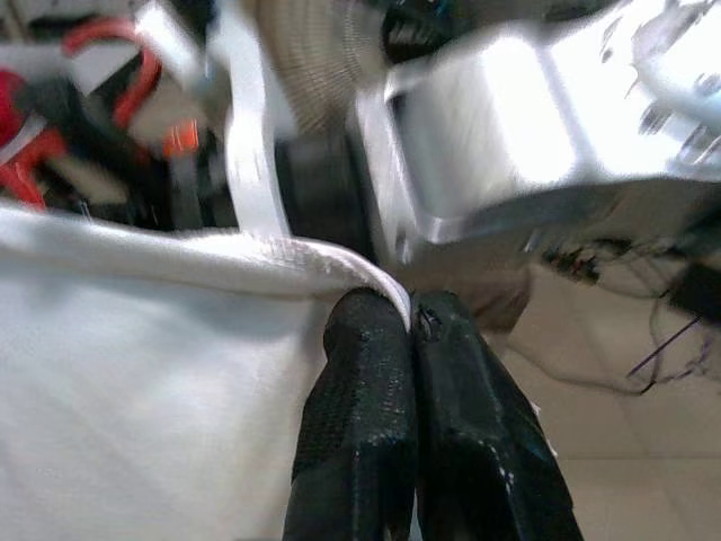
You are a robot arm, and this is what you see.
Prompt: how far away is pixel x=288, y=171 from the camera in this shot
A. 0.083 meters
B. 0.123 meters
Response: B.

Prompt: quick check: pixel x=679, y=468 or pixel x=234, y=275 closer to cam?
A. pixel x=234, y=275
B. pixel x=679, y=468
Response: A.

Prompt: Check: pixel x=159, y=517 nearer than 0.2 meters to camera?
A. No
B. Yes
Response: B.

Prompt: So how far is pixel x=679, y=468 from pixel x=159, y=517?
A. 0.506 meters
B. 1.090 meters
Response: B.

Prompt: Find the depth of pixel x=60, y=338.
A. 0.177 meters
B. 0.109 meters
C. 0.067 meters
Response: B.

